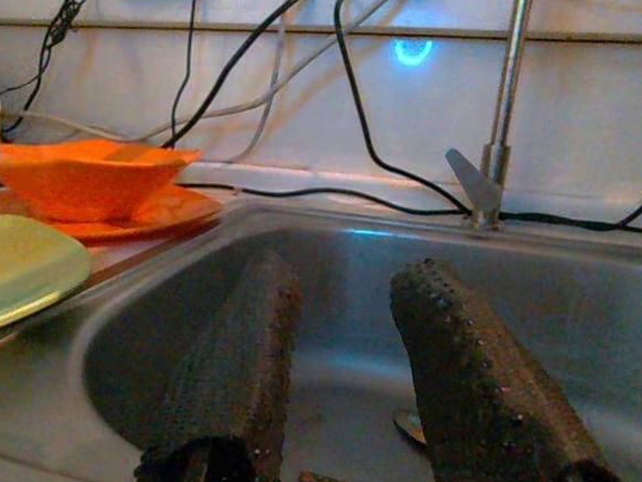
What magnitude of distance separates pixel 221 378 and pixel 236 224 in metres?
0.389

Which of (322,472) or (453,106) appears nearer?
(322,472)

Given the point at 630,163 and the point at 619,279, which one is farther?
the point at 630,163

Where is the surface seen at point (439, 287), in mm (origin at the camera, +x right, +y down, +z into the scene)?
(23, 9, 86)

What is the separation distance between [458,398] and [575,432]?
0.017 meters

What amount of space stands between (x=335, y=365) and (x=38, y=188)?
32.8cm

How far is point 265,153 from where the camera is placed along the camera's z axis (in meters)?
0.572

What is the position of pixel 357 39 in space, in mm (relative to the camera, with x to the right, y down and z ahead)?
(42, -229, 507)

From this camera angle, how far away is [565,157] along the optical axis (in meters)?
0.495

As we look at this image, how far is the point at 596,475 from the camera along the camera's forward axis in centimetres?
5.6

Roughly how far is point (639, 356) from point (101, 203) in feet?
1.649

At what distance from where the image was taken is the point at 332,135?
54.4cm

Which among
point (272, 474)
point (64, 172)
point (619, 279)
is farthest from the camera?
point (619, 279)

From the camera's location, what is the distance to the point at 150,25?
1.817ft

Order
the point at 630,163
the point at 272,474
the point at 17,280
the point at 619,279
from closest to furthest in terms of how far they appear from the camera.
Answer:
the point at 272,474
the point at 17,280
the point at 619,279
the point at 630,163

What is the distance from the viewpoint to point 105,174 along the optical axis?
35.4 cm

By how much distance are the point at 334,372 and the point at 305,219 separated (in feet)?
0.553

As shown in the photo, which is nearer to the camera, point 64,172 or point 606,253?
point 64,172

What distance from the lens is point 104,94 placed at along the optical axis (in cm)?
60.1

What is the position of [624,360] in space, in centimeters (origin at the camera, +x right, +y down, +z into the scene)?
(28.5, 11.3, 42.0)

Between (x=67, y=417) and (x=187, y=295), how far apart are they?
0.176 meters

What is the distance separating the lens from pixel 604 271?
0.417 m

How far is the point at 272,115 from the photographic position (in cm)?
54.9
